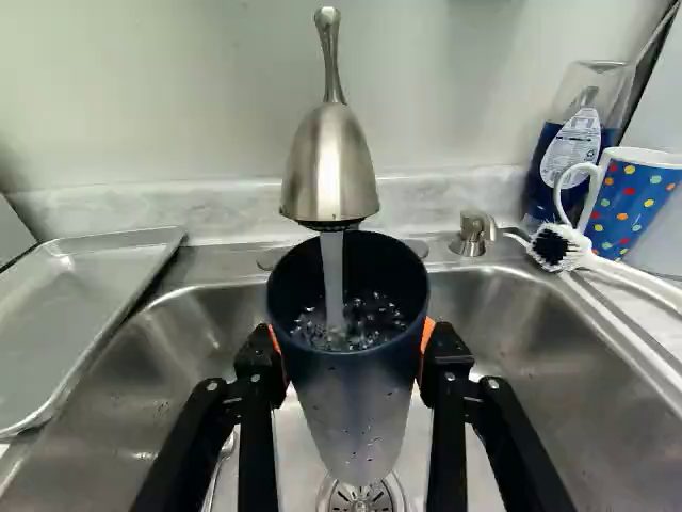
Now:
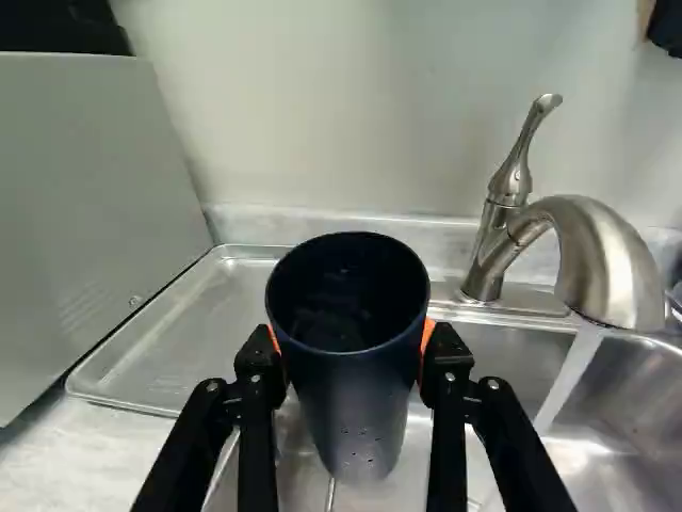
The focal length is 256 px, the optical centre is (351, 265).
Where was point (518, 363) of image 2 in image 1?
hidden
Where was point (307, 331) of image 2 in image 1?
moved
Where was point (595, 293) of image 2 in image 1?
[298, 195]
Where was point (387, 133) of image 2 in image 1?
[215, 83]
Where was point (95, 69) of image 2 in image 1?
out of view
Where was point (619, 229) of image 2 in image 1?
[338, 124]
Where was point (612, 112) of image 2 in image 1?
[436, 47]
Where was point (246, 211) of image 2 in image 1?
[72, 194]
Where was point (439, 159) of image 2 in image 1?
[281, 110]
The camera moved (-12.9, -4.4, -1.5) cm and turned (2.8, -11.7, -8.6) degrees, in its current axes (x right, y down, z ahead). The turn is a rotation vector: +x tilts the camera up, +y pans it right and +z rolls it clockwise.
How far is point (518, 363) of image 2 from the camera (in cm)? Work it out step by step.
Match in image 1: hidden, so can't triangulate
Depth ≈ 38.7 cm
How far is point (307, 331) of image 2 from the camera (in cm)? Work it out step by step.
Match in image 1: it moved, so can't triangulate
Depth ≈ 14.7 cm
